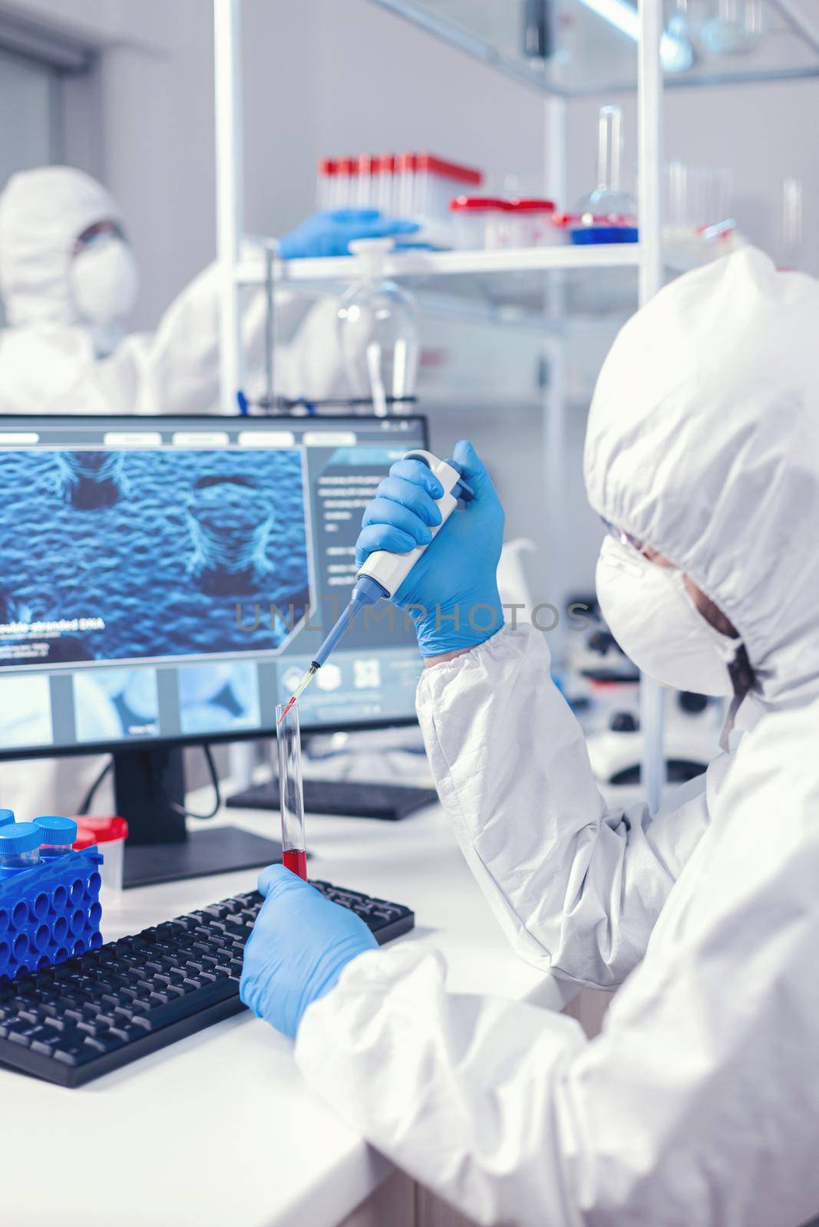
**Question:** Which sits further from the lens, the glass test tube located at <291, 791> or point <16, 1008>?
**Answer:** The glass test tube located at <291, 791>.

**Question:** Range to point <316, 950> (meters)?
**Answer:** ~1.253 m.

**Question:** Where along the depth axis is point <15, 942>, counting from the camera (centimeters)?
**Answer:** ~132.2 cm.

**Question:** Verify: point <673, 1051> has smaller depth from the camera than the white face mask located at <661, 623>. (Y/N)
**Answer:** Y.

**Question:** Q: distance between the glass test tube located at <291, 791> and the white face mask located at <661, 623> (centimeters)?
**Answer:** ~35.3 cm.

